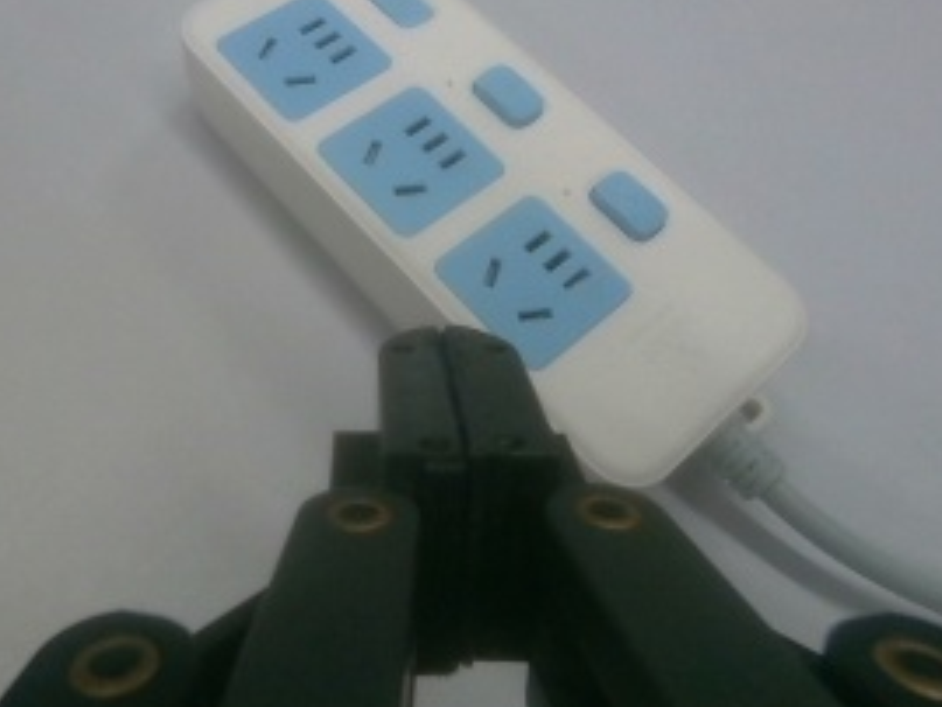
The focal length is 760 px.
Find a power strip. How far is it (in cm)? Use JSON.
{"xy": [481, 201], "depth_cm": 18.0}
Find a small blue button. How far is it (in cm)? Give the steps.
Location: (635, 208)
Edges: (604, 179), (656, 231)
Size in pixels = sqrt((656 - 604)^2 + (231 - 179)^2) = 74 px
Physical size ≈ 1.8 cm
Depth = focal length * physical size / size in pixels = 760 * 1.8 / 74 = 18.5 cm
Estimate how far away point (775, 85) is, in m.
0.24
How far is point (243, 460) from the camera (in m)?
0.18
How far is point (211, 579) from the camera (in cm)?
16.9
